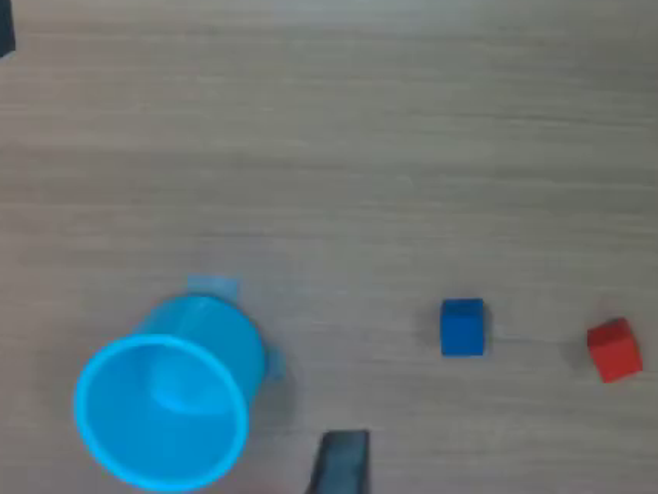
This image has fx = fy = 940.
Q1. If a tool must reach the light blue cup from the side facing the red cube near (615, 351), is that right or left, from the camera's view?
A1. right

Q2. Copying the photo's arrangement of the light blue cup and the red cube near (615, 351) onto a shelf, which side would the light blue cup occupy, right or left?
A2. left

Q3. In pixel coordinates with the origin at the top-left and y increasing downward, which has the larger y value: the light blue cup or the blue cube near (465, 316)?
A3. the light blue cup

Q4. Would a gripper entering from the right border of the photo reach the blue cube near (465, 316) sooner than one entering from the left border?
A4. yes

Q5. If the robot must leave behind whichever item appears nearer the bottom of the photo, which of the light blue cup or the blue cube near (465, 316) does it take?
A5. the blue cube

